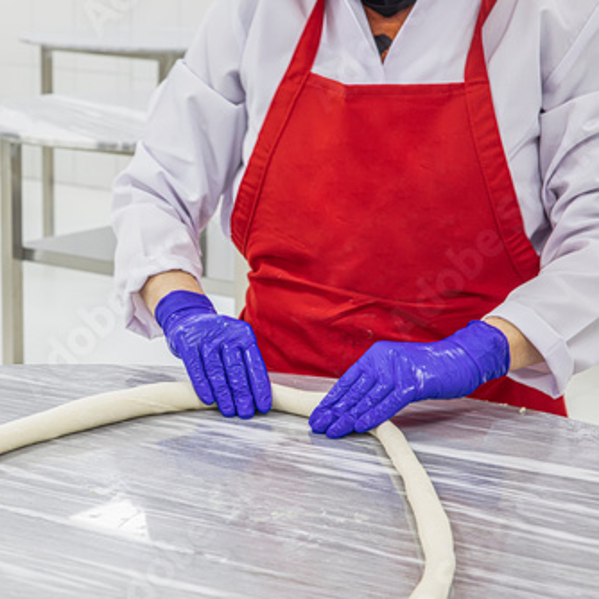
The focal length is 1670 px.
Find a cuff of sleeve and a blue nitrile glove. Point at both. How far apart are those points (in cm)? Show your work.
Cuff of sleeve: pixel (546, 348), depth: about 155.5 cm
Blue nitrile glove: pixel (411, 377), depth: about 150.9 cm
Difference in the image plane: about 13.5 cm
Depth difference = 155.5 - 150.9 = 4.6 cm
Distance = sqrt(difference in the image plane^2 + depth difference^2) = sqrt(13.5^2 + 4.6^2) = 14.3 cm
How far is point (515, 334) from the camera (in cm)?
156.3
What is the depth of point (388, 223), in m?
1.633
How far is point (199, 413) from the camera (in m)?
1.510
